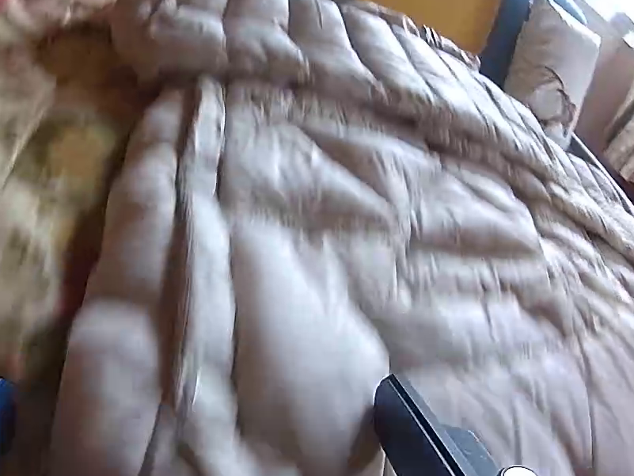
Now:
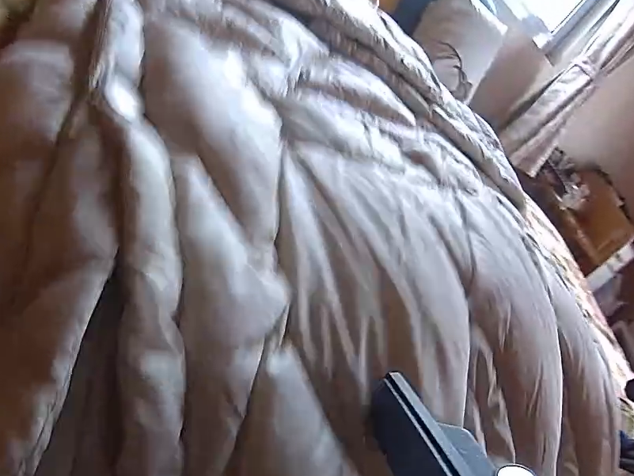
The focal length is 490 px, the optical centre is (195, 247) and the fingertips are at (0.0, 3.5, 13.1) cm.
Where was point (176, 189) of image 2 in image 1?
out of view
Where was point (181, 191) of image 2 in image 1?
out of view
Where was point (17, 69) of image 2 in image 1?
[89, 361]
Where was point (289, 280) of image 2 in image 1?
out of view
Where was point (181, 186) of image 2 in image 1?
out of view
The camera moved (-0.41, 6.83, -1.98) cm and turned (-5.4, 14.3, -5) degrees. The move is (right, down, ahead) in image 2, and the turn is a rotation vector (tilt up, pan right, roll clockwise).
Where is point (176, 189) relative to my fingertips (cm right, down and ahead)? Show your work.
Match in image 1: out of view, so can't triangulate
Depth by eye ≈ 11.2 cm
Right of the camera = (x − centre x) × depth / focal length = (176 − 195) × 11.2 / 490 = -0.4 cm
Down from the camera = (y − centre y) × depth / focal length = (189 − 247) × 11.2 / 490 = -1.3 cm
From the fingertips = (right, down, depth) − fingertips = (-0.4, -1.3, 11.2) − (0.0, 3.5, 13.1) = (-0.4, -4.8, -1.9) cm
Is that point where the fingertips would close? no
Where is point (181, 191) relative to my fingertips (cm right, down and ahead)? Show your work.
Match in image 1: out of view, so can't triangulate
Depth by eye ≈ 11.2 cm
Right of the camera = (x − centre x) × depth / focal length = (181 − 195) × 11.2 / 490 = -0.3 cm
Down from the camera = (y − centre y) × depth / focal length = (191 − 247) × 11.2 / 490 = -1.3 cm
From the fingertips = (right, down, depth) − fingertips = (-0.3, -1.3, 11.2) − (0.0, 3.5, 13.1) = (-0.3, -4.8, -1.9) cm
Is that point where the fingertips would close? no
